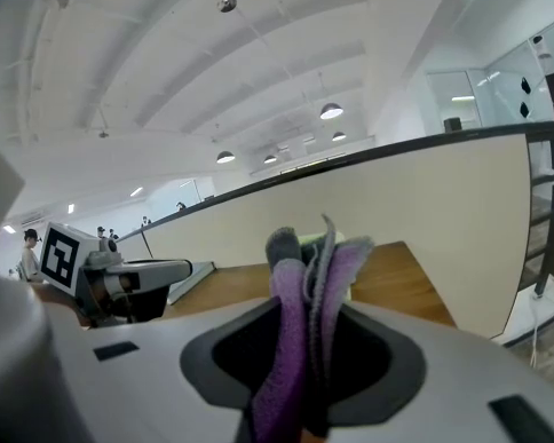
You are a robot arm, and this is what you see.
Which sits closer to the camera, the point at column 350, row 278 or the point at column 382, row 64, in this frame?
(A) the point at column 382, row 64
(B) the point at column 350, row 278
B
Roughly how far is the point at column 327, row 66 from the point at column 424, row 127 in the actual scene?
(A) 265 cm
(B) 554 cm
A
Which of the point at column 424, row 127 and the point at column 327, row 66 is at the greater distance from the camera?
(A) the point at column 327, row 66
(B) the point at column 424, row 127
A
